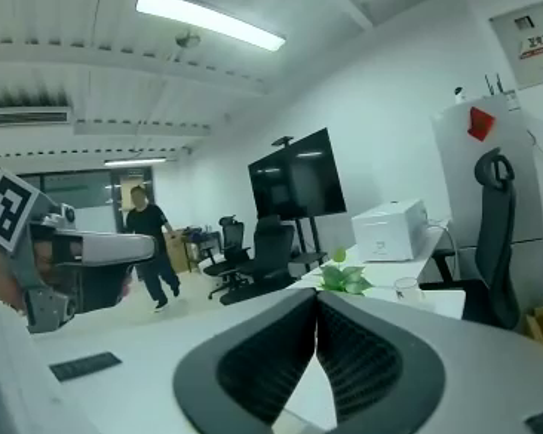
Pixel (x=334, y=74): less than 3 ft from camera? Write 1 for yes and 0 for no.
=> 0
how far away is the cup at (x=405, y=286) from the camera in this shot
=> 2.0 ft
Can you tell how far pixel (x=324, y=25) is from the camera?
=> 5.7 ft
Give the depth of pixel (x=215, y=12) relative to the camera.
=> 3.7 ft
